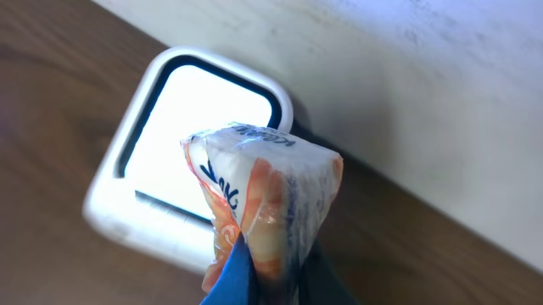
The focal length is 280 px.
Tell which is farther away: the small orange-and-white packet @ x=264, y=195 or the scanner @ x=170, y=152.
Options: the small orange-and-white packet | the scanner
the scanner

